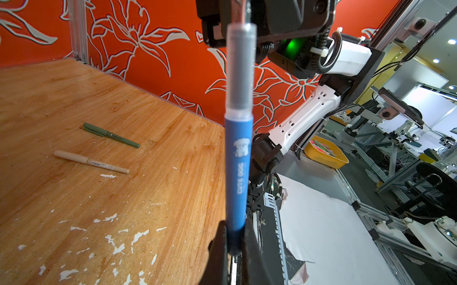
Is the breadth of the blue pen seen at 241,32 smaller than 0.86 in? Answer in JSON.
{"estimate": true}
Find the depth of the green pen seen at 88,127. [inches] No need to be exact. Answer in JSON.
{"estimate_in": 16}
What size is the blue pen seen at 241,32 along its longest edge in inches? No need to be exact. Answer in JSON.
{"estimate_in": 3}
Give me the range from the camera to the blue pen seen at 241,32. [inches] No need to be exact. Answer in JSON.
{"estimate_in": 2}
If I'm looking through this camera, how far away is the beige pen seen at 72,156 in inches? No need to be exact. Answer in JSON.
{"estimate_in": 13}
